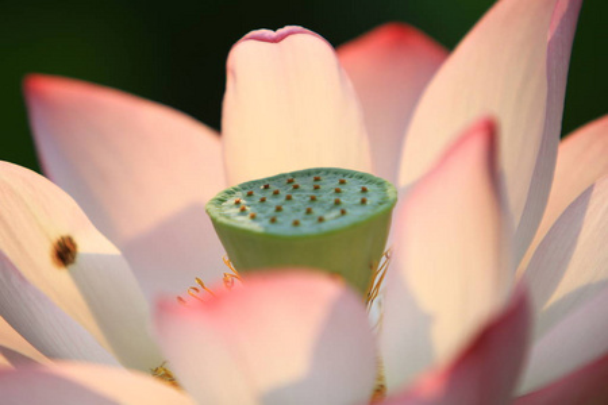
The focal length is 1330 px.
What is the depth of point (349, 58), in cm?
30.3
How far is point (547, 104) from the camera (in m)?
0.236
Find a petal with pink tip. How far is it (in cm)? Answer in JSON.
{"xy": [446, 259], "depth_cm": 19.4}
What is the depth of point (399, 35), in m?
0.303
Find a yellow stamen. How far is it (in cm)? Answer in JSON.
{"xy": [378, 278], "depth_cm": 27.5}
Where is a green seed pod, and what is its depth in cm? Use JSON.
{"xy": [307, 222], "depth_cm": 22.6}
